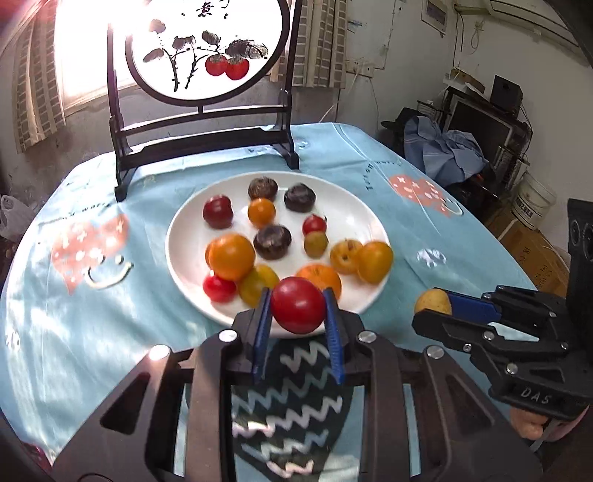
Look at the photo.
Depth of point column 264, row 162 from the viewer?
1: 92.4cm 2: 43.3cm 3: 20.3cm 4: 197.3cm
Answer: 2: 43.3cm
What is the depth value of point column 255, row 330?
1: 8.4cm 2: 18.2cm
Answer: 1: 8.4cm
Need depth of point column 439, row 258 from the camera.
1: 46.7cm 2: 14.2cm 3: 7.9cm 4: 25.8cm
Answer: 4: 25.8cm
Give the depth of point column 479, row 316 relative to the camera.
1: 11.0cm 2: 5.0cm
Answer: 1: 11.0cm
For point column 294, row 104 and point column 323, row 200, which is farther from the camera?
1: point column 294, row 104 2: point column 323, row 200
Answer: 1: point column 294, row 104
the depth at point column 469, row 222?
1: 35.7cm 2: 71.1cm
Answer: 1: 35.7cm
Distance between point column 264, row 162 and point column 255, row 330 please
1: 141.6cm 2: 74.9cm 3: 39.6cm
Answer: 3: 39.6cm
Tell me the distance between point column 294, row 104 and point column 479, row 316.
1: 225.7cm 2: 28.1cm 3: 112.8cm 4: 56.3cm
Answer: 3: 112.8cm
